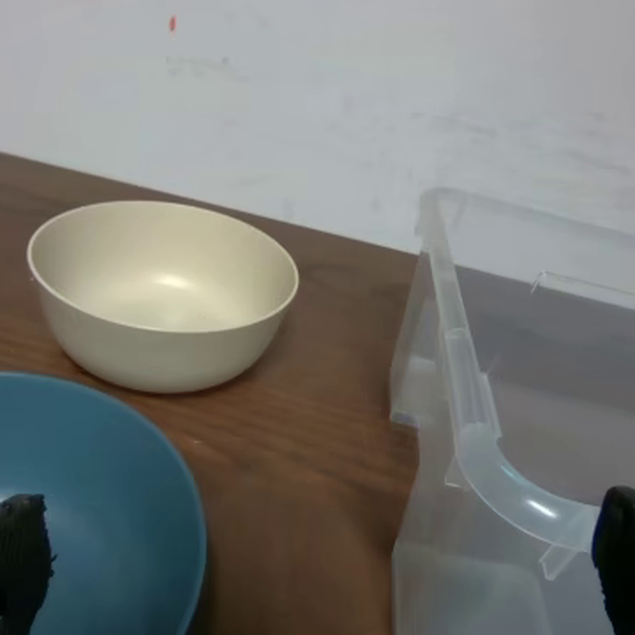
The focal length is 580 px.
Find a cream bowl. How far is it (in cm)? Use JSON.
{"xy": [168, 283], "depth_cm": 43.9}
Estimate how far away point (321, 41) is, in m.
0.518
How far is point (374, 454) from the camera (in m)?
0.350
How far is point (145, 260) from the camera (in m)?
0.433
